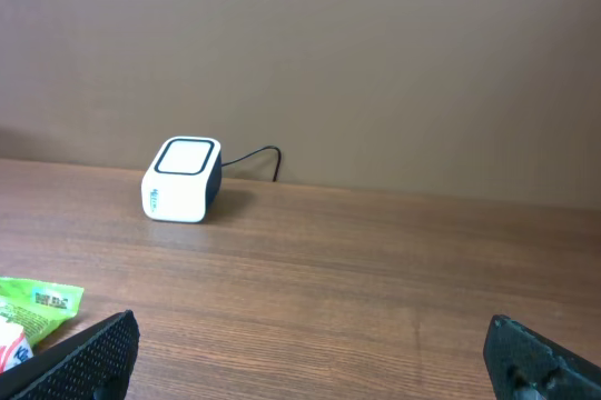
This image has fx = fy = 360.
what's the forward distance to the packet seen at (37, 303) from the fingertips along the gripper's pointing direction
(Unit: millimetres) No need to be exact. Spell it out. One hundred eighty-one millimetres
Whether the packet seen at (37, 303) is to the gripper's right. No
